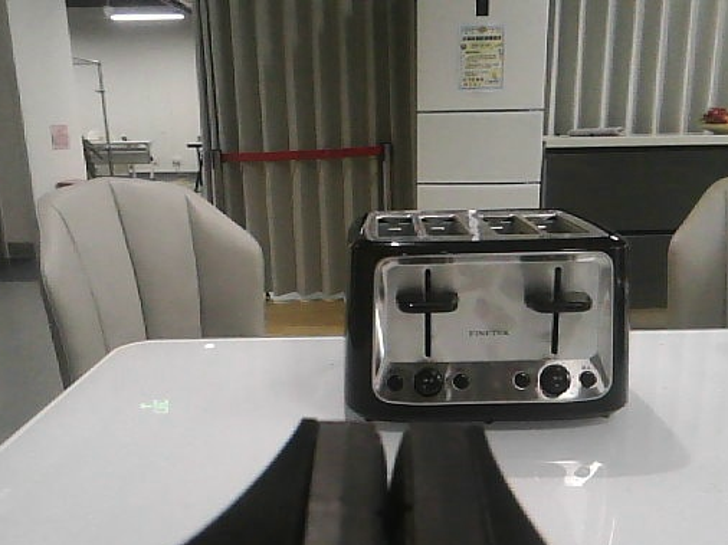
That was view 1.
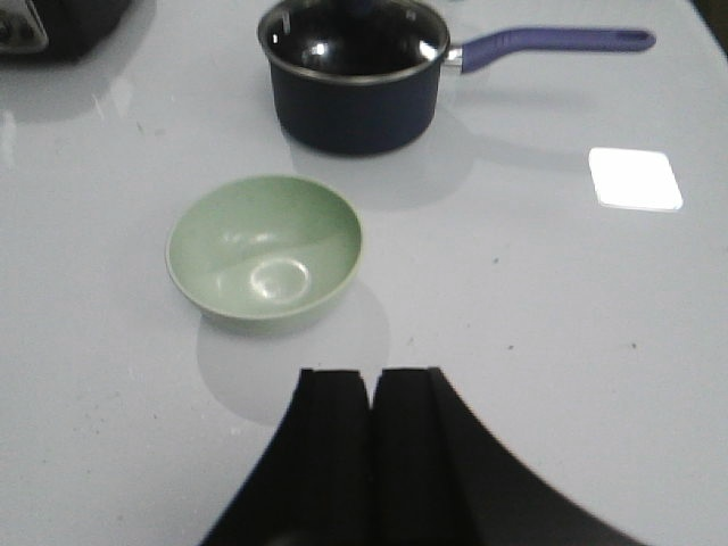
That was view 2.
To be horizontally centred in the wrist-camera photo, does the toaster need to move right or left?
right
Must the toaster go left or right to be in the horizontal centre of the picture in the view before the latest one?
left
